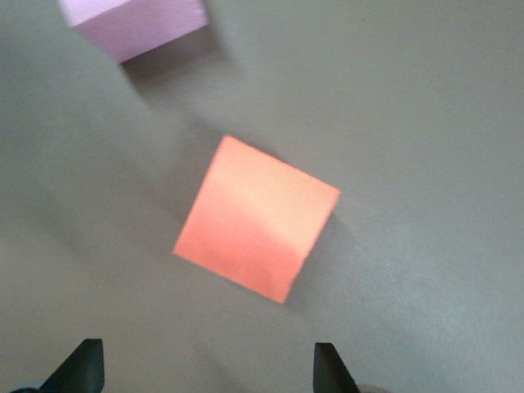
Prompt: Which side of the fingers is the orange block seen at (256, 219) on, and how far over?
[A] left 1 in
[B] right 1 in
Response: [B]

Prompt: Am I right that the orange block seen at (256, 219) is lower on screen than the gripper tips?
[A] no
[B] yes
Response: [A]

